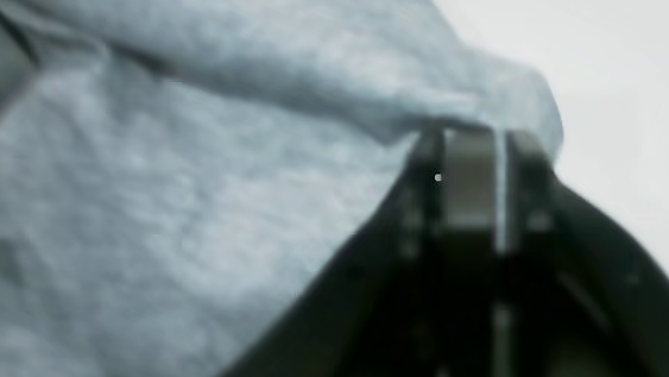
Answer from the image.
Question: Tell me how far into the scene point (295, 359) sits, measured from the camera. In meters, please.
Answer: Somewhere near 0.07 m.

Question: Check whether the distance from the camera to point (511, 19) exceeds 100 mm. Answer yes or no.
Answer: yes

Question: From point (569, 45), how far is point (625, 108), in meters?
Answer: Around 0.03 m.

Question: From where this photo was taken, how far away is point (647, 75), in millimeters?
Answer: The camera is 220 mm from point (647, 75).

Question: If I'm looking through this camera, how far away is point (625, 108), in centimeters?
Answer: 22 cm, roughly.

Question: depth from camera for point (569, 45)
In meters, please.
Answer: Maybe 0.22 m.

